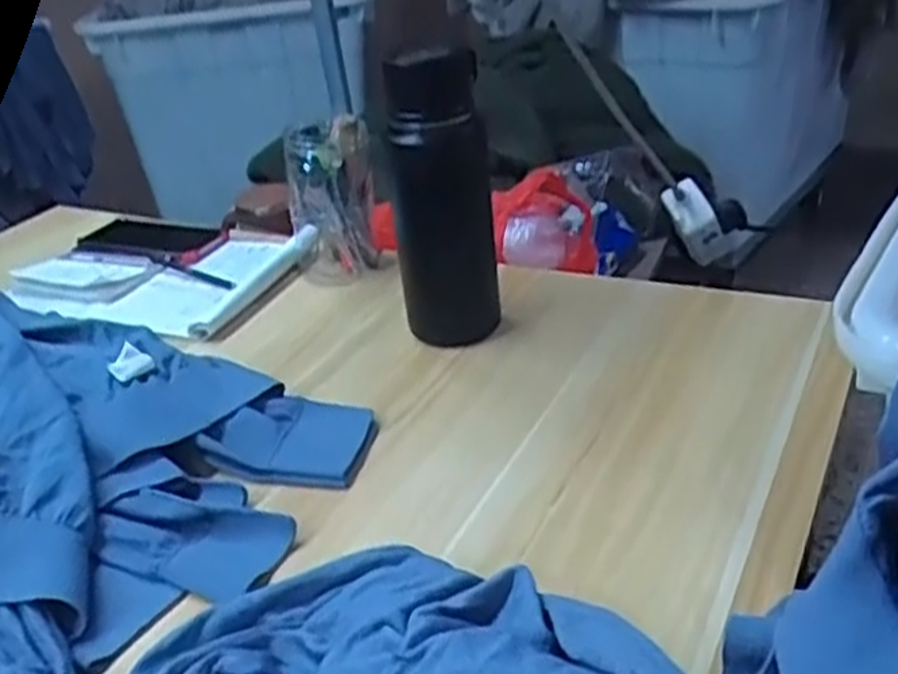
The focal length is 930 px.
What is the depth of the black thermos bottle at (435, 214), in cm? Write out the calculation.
Edge pixels: (427, 49), (454, 347)
Real size: about 25.3 cm
Size in pixels = sqrt((454 - 427)^2 + (347 - 49)^2) = 299 px
Distance = focal length * real size / size in pixels = 930 * 25.3 / 299 = 78.7 cm
